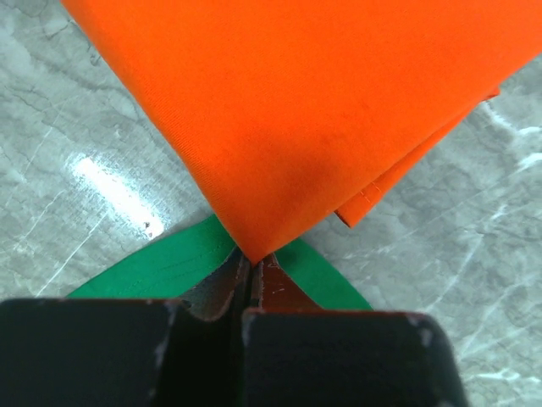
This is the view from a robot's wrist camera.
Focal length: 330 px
The straight-line distance between the surface at (463, 207) and the folded orange t-shirt at (296, 110) is 11 cm.
Of the pair the surface at (151, 40) and the surface at (78, 210), the one farther out is the surface at (78, 210).
The camera is separated from the folded orange t-shirt at (296, 110) by 14 cm.
The surface at (49, 268) sits 16 cm from the camera.
